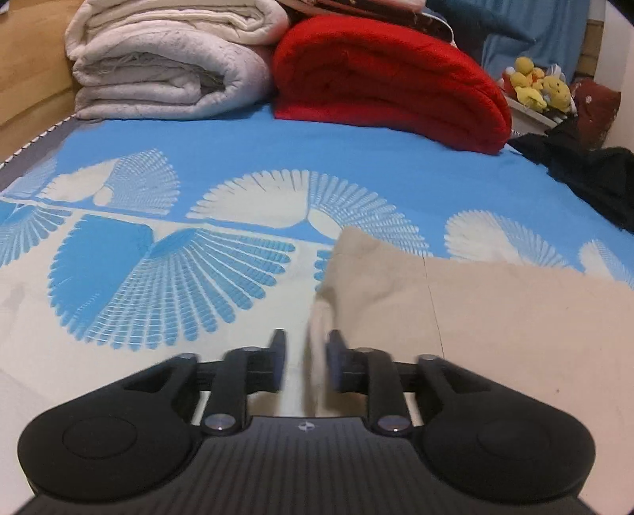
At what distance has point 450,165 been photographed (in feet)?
1.436

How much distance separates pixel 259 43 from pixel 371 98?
0.249m

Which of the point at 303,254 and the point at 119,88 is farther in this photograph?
the point at 119,88

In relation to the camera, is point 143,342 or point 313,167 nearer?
point 143,342

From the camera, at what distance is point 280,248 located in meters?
0.255

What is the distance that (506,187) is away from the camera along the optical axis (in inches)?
16.77

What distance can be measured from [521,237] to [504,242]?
0.048 metres

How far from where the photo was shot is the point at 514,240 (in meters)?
0.323

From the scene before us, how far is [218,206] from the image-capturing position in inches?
11.12

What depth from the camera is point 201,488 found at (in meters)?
0.038

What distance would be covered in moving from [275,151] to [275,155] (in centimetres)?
1.3

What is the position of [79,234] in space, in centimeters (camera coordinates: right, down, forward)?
(-24.3, -3.0, 23.0)

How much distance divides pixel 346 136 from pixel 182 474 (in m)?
0.476

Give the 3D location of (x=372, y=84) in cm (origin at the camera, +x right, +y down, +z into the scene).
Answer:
(10.5, -33.2, 46.2)

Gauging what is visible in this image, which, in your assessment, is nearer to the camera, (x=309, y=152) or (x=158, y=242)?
(x=158, y=242)

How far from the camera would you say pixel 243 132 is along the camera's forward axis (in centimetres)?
40.8

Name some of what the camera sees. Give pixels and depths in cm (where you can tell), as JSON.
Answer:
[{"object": "beige garment", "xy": [456, 301]}, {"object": "blue patterned bed", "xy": [277, 159], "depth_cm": 36.3}]

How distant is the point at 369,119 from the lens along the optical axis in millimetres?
486
